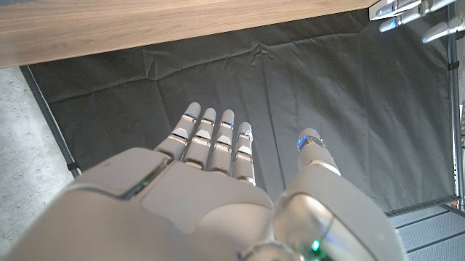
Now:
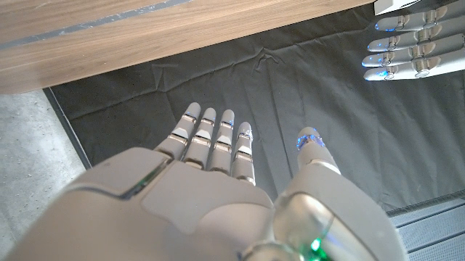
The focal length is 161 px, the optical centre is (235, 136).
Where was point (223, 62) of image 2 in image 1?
[218, 54]
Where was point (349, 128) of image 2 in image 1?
[340, 130]
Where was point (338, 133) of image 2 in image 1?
[329, 134]
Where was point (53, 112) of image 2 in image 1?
[31, 94]
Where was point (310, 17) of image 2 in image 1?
[307, 16]
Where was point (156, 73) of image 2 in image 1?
[147, 60]
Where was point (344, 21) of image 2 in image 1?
[339, 23]
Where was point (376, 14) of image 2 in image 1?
[371, 19]
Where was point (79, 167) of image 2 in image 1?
[57, 156]
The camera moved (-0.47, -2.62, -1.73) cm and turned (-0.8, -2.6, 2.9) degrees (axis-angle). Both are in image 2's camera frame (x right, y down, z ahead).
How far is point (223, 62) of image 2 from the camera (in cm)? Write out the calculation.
In image 1: (218, 54)
Lens distortion: small, but non-square pixels can throw off triangulation
Depth ≈ 59.7 cm
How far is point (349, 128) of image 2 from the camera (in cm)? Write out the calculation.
In image 1: (340, 130)
Lens distortion: small
Corrected for the turn = (340, 130) rotated by (0.8, 2.6, -2.9) degrees = (350, 122)
Shift in y = 122 − 128 = -6 px, too small to triangulate
Depth ≈ 66.5 cm
